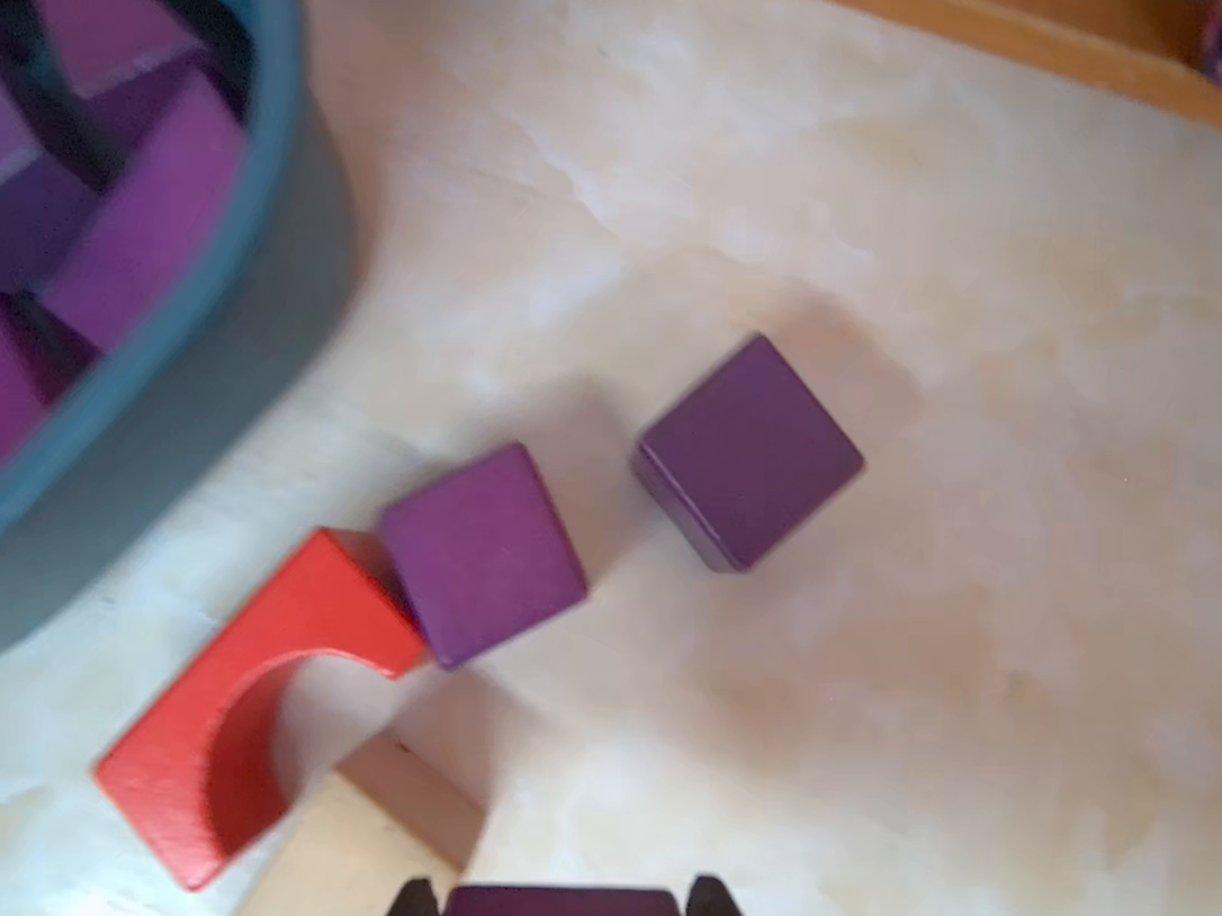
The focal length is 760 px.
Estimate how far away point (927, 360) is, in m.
0.161
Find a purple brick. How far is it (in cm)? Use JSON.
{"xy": [476, 538], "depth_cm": 13.1}
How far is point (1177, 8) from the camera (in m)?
0.142
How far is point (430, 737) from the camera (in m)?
0.157
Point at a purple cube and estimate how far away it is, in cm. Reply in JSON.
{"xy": [746, 454], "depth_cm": 13.1}
